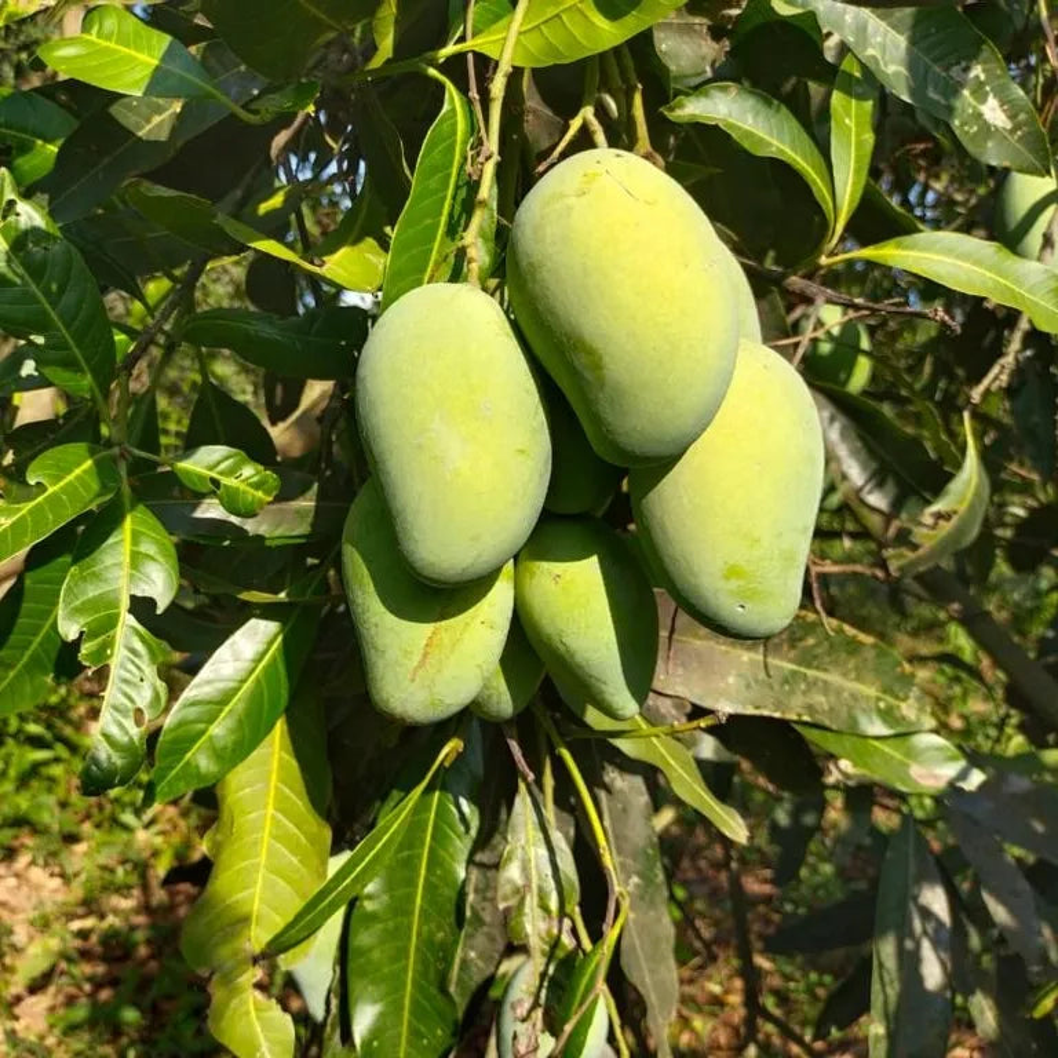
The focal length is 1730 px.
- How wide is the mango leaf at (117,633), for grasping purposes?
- 4.6 centimeters.
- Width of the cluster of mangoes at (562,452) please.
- 19.3 centimeters.
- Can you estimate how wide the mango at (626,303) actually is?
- 8.1 centimeters.
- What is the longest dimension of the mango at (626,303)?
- 11.9 centimeters.
